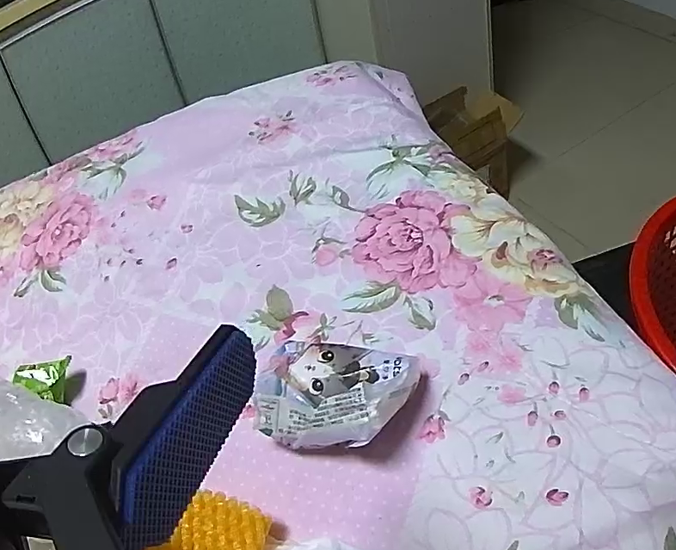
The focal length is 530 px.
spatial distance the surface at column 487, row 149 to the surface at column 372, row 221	902 millimeters.
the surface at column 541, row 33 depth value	1865 millimeters.
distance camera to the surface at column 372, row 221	335 millimeters.
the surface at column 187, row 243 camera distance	366 millimeters.
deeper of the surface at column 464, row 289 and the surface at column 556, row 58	The surface at column 556, row 58.
